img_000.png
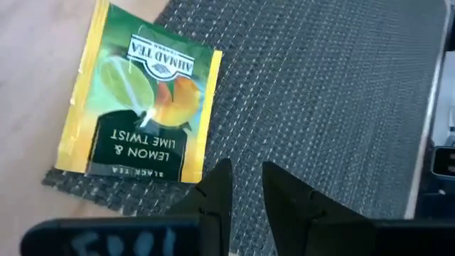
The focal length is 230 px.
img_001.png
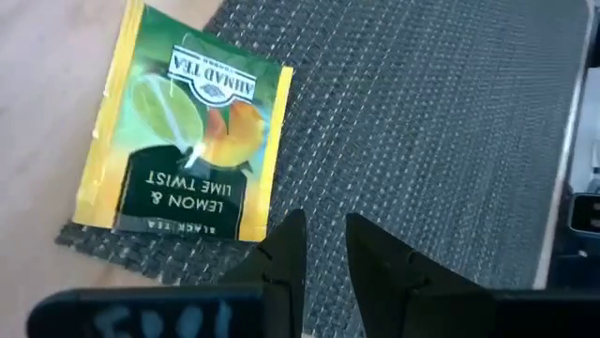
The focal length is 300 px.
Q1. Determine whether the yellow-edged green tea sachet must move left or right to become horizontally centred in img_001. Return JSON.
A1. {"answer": "right"}

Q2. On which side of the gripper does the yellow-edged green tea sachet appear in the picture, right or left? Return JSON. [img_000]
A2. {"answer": "left"}

